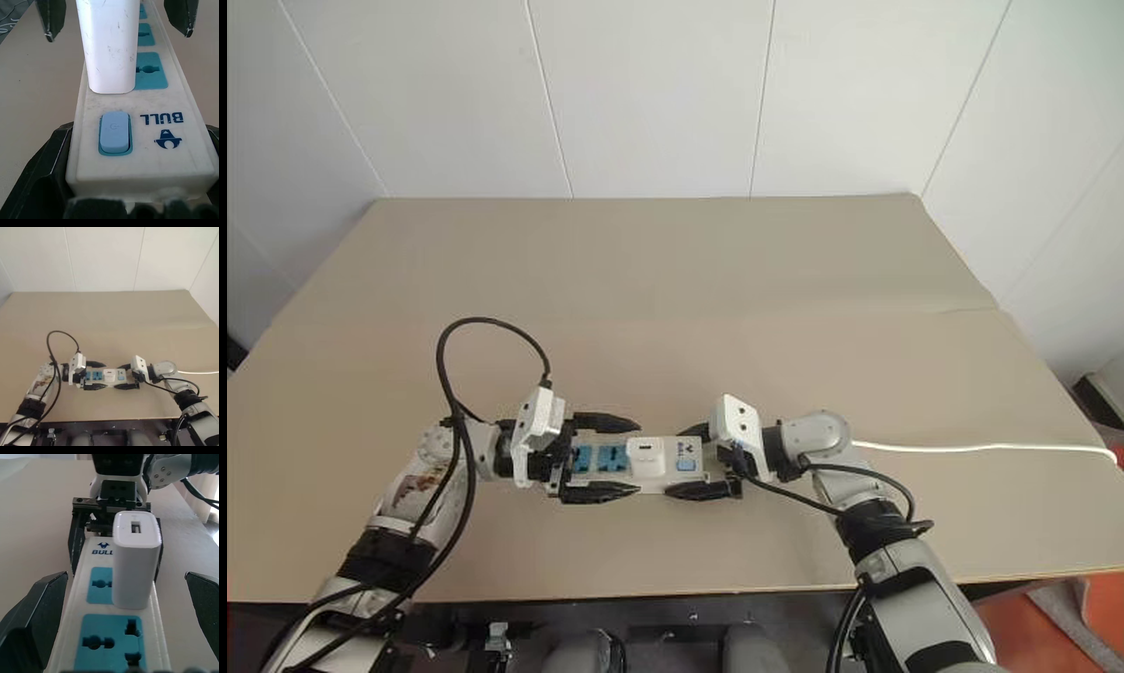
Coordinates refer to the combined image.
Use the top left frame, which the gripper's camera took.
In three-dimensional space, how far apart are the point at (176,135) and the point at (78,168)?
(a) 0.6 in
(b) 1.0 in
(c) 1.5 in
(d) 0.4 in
c
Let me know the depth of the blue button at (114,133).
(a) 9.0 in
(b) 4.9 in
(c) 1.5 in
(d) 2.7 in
d
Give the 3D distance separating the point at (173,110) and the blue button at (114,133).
1.1 in.
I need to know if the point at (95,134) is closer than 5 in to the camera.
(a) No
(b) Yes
b
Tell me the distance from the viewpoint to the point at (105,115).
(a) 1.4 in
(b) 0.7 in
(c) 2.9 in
c
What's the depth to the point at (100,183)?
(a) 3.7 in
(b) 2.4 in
b
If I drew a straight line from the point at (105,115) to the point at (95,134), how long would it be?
0.3 in.
